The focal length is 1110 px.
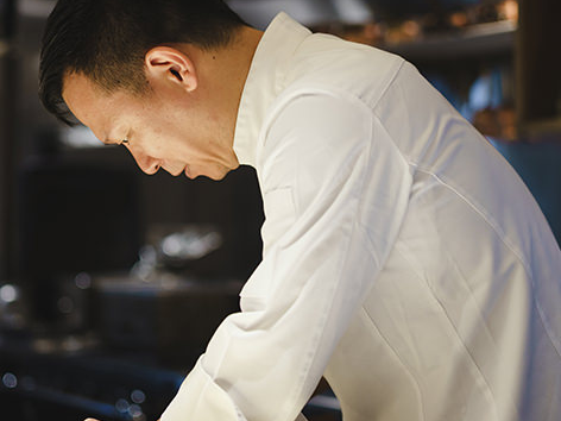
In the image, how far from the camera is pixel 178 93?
1.44m

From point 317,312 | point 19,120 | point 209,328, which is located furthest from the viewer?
point 19,120

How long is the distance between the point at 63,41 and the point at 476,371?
0.66 meters

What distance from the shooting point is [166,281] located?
4.12 meters

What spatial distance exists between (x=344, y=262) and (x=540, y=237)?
0.31 meters

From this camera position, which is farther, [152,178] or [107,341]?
[152,178]

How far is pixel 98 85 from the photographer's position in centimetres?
144

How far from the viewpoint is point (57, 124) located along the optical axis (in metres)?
5.18

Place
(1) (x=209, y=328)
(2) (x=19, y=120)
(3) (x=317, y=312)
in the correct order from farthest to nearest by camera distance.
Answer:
(2) (x=19, y=120) > (1) (x=209, y=328) > (3) (x=317, y=312)

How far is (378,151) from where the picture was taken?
1.25 meters

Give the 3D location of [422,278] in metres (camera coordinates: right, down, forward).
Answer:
(0.17, 0.08, 1.30)

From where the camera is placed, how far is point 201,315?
12.7 ft

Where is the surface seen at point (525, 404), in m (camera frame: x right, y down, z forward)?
(0.29, 0.23, 1.33)

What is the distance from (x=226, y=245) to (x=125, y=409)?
1.55m

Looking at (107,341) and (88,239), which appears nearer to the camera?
(107,341)

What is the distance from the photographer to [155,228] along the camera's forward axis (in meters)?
5.26

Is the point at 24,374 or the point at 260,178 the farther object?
the point at 24,374

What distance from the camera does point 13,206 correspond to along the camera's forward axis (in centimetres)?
506

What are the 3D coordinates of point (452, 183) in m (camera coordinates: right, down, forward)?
(0.20, -0.03, 1.32)

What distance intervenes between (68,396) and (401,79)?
2852 mm

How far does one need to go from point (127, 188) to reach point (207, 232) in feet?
1.65

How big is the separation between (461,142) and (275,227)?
0.90 ft

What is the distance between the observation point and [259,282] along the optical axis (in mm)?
1235
